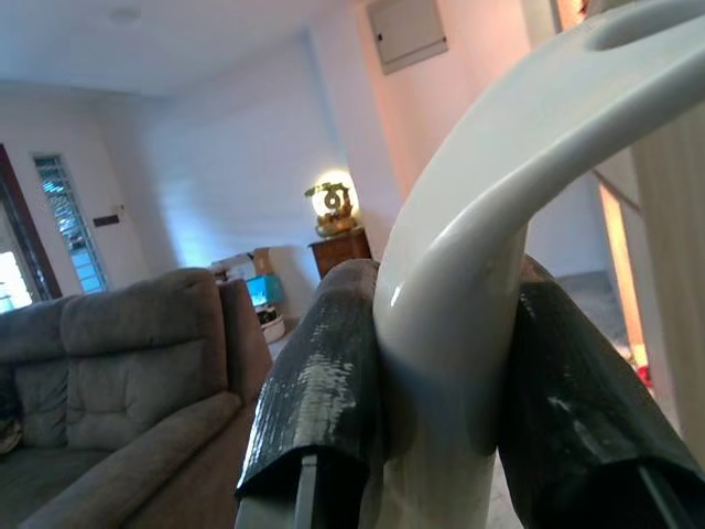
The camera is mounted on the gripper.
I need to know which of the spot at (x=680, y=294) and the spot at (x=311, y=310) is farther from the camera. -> The spot at (x=680, y=294).
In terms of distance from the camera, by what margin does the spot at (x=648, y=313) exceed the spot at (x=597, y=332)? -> 40.6 inches.
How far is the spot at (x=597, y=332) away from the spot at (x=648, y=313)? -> 49.2 inches.
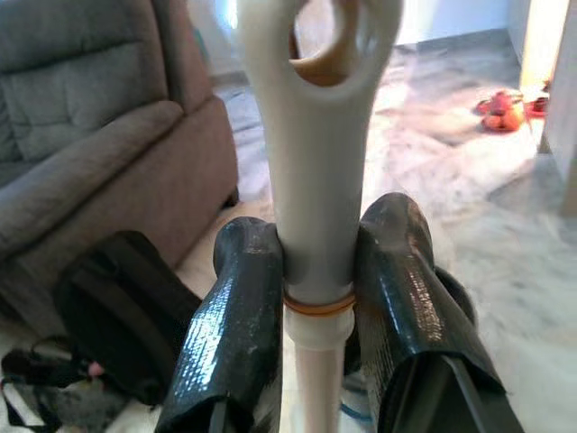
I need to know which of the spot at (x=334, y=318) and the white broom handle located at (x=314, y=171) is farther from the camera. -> The spot at (x=334, y=318).
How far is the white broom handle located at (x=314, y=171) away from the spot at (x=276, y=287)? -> 0.9 inches.
